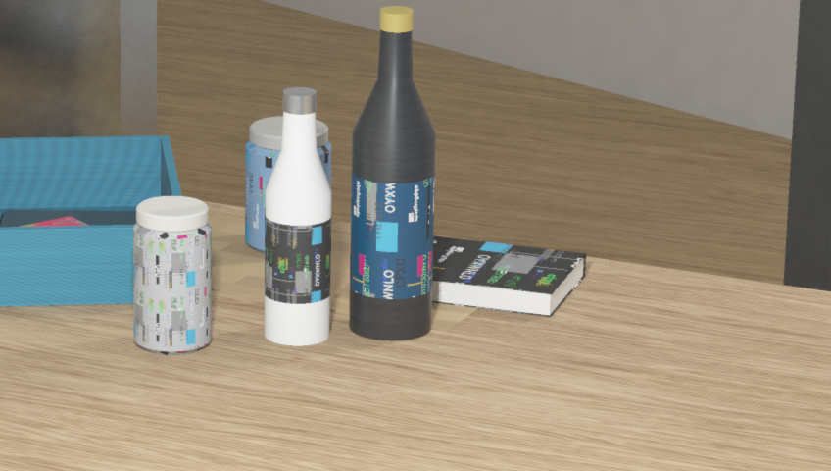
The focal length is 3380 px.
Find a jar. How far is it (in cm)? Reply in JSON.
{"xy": [171, 276], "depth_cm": 301.6}
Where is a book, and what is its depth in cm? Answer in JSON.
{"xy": [504, 276], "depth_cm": 320.2}
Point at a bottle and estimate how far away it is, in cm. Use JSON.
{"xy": [392, 196], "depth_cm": 305.0}
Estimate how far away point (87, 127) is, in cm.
473.8
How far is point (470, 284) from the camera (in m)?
3.178
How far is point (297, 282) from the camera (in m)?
3.059
